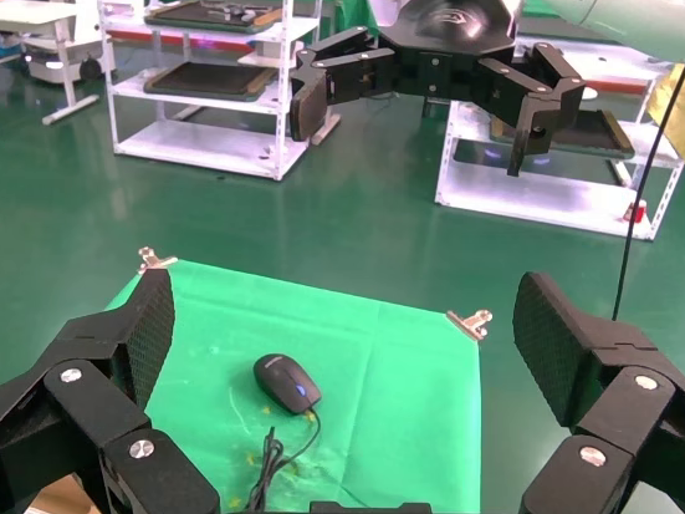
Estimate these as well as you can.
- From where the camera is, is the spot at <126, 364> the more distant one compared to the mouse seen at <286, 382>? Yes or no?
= no
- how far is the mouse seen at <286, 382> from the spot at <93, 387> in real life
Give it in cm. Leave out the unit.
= 77.9
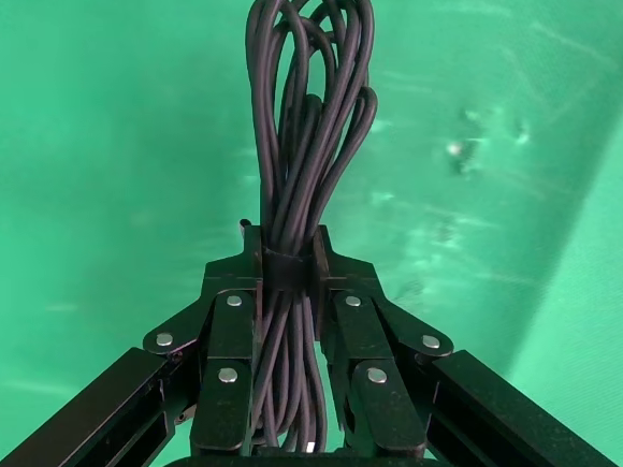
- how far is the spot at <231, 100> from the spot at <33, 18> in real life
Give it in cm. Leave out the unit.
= 8.7
